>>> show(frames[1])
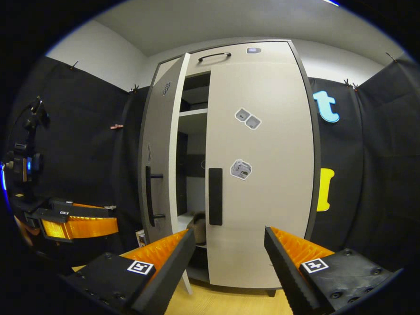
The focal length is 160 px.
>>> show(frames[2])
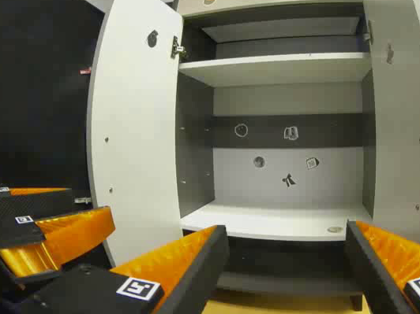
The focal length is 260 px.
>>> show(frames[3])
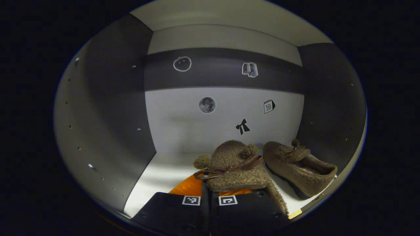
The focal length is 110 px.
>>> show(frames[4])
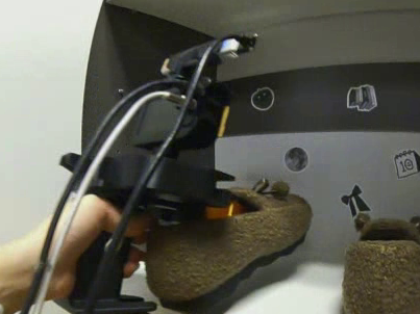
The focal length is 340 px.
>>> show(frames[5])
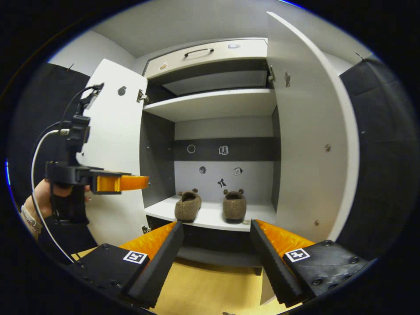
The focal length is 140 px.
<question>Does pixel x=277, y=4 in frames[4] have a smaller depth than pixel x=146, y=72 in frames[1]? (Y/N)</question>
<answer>Y.</answer>
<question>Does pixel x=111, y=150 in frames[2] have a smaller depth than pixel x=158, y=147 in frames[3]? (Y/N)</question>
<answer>N.</answer>
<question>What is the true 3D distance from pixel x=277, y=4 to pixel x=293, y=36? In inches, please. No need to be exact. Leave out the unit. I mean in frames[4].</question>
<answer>3</answer>
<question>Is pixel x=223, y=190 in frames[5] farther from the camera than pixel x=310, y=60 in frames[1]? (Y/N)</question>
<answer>N.</answer>
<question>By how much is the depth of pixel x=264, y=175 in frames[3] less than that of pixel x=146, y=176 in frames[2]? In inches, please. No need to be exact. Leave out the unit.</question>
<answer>17</answer>
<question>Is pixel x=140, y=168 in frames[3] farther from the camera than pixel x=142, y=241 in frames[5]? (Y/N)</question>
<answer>Y.</answer>
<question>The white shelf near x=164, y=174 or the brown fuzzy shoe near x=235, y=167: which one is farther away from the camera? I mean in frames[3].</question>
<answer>white shelf</answer>
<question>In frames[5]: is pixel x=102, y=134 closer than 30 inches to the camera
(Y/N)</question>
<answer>Y.</answer>
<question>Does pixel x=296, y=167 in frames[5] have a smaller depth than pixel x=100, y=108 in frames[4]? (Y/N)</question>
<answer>Y.</answer>
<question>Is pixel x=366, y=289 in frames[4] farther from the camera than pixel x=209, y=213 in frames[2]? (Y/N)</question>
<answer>N.</answer>
